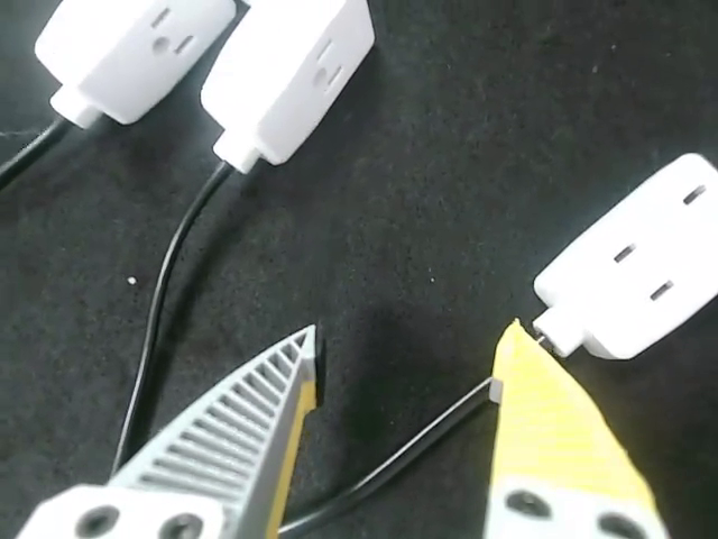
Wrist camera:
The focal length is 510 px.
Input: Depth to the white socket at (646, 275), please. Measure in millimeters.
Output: 124 mm
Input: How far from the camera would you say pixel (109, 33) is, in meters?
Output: 0.131 m
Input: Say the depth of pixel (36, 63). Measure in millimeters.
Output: 161 mm
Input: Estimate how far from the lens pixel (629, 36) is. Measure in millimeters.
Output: 150 mm
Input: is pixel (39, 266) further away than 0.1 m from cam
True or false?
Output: true
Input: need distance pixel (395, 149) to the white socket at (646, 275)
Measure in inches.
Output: 2.9 in
